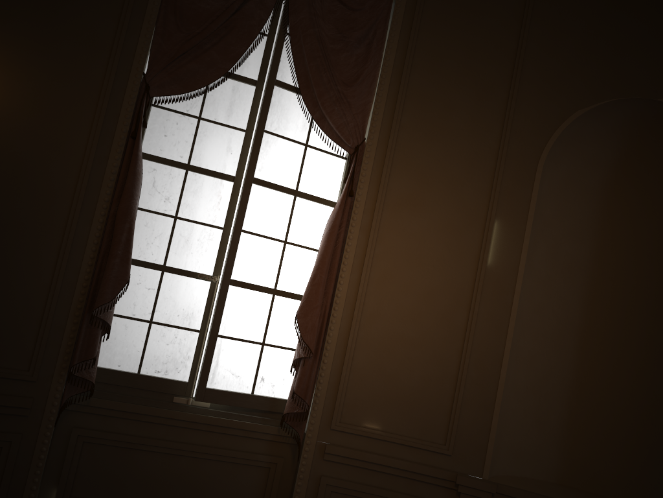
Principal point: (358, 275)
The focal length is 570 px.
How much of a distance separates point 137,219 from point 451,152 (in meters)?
1.90

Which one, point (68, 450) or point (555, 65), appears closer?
point (68, 450)

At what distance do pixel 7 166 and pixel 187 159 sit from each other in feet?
3.10

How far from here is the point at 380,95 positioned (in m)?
3.48

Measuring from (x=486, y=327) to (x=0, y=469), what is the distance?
262cm

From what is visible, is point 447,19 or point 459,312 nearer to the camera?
point 459,312

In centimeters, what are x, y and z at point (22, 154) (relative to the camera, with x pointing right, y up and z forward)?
(-168, 61, 287)

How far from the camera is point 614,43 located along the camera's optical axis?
11.0ft

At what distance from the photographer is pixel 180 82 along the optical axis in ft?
10.6

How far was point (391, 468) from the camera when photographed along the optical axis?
3232mm

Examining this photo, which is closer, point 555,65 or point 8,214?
point 8,214

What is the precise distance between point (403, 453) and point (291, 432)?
2.18 feet

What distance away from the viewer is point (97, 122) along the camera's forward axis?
3026 millimetres

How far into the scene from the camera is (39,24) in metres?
2.89

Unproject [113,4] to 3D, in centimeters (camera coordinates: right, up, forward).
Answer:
(-131, 145, 308)

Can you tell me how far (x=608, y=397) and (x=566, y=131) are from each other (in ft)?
5.27

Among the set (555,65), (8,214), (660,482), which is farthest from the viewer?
(555,65)

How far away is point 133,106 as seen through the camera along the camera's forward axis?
312 centimetres

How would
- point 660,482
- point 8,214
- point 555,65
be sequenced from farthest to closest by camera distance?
point 555,65 → point 660,482 → point 8,214

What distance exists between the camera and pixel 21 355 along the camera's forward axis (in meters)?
2.88

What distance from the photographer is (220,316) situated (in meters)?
3.32

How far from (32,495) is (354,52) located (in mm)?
3009

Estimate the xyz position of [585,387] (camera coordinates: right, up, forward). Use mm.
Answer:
(1389, -682, 3504)
